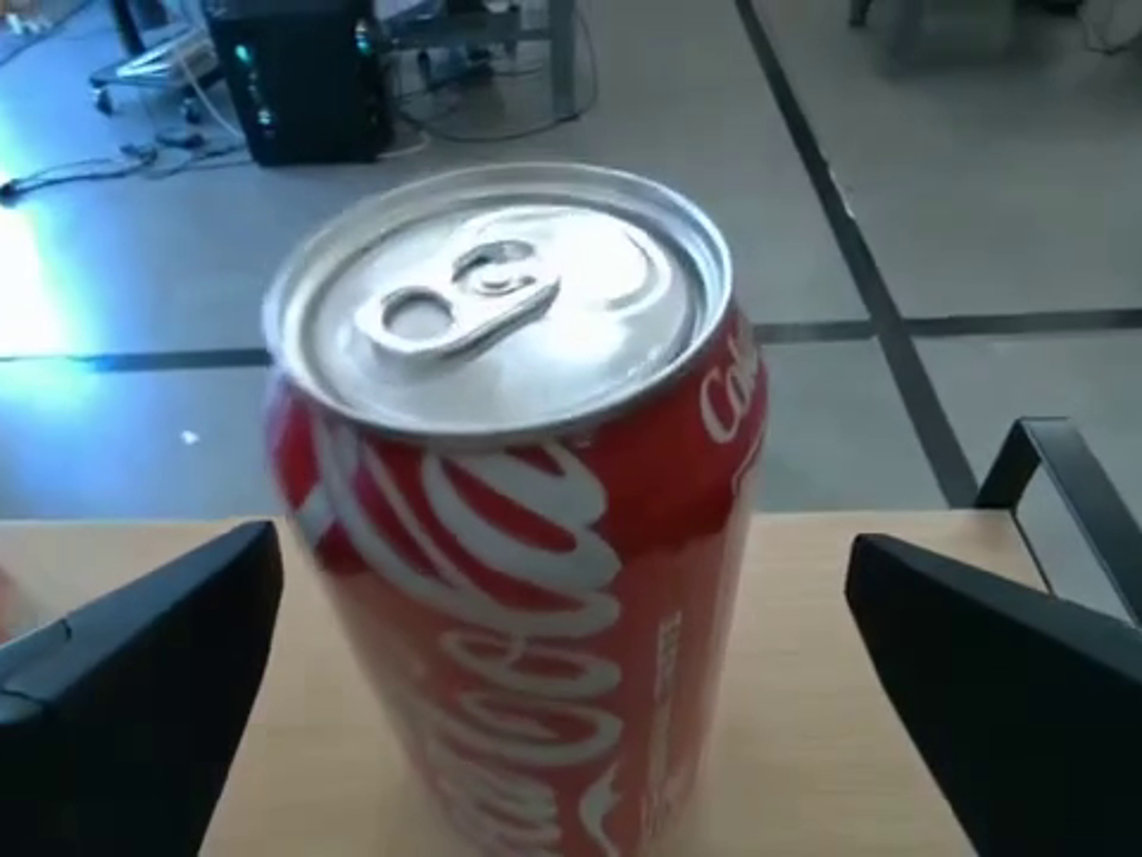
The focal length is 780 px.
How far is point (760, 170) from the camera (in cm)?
249.6
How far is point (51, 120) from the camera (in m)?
3.311
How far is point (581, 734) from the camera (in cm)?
10.6
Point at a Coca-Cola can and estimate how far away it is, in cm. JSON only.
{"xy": [519, 401], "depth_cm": 8.0}
